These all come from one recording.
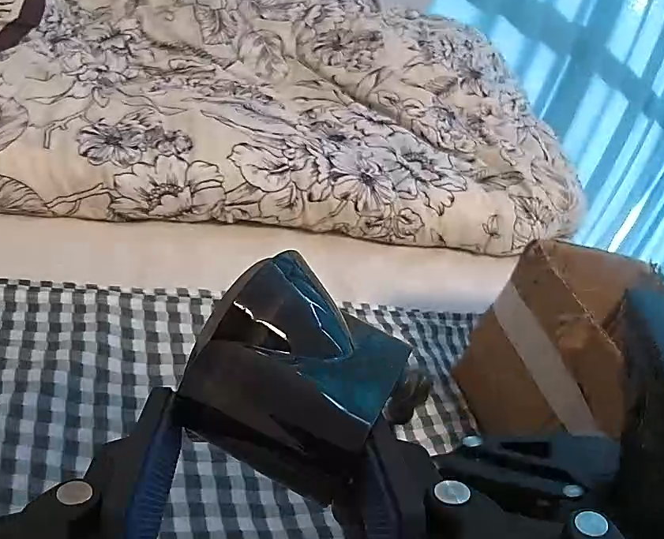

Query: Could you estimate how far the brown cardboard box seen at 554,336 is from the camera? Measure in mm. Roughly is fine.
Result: 314 millimetres
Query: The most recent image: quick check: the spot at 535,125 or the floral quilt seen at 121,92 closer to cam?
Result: The floral quilt seen at 121,92
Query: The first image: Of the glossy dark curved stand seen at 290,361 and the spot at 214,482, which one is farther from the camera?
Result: The spot at 214,482
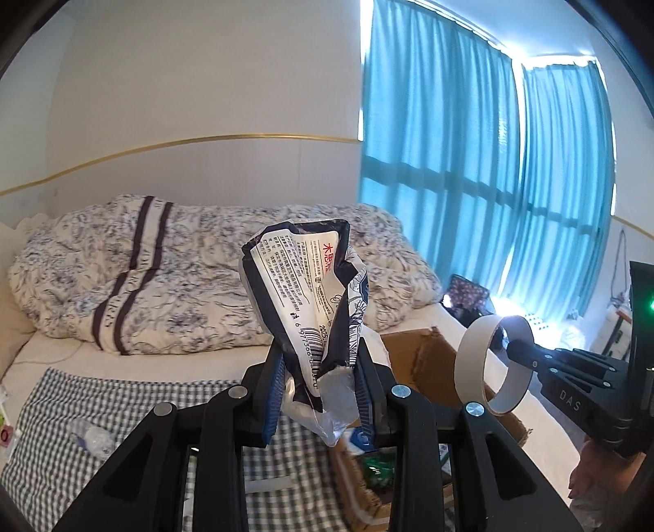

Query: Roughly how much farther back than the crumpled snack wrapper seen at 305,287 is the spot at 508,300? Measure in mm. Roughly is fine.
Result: 1730 millimetres
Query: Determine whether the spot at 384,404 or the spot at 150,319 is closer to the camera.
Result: The spot at 384,404
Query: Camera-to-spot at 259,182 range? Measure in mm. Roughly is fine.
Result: 1182 millimetres
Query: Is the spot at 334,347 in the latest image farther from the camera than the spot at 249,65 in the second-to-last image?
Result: No
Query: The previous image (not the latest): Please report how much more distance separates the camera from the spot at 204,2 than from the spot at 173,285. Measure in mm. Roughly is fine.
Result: 265 millimetres
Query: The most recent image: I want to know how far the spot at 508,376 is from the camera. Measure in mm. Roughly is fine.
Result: 178 millimetres
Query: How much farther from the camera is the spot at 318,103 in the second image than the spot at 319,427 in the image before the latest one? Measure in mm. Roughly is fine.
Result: 970 millimetres
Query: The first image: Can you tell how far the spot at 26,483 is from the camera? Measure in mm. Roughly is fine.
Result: 213 millimetres
